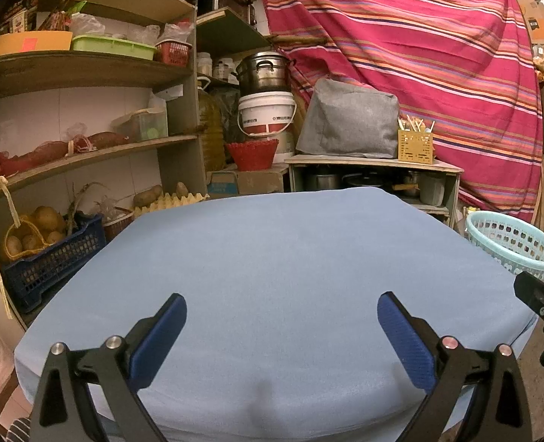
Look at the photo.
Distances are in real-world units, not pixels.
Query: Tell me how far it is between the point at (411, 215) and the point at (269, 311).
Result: 37.5 cm
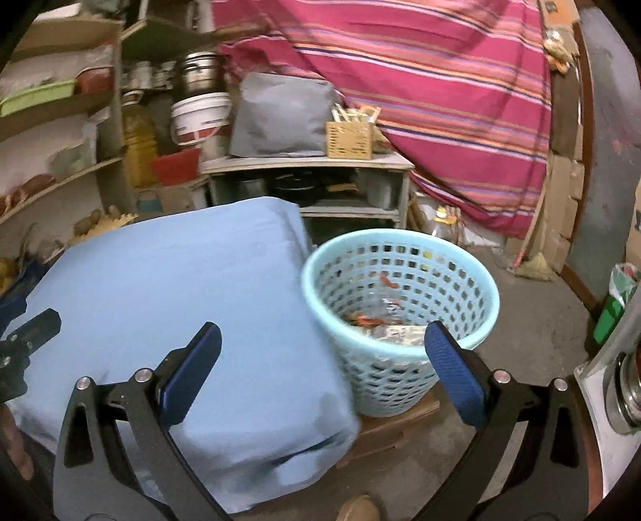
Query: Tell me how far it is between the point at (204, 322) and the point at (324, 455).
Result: 19.3 cm
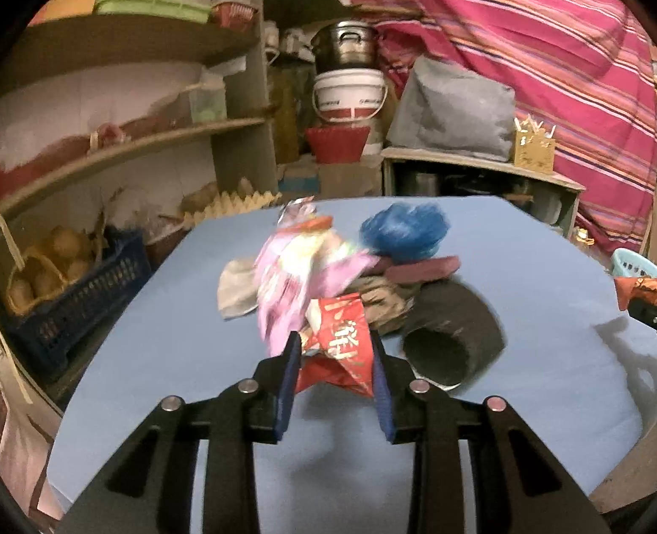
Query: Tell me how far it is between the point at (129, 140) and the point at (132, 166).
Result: 29.1 cm
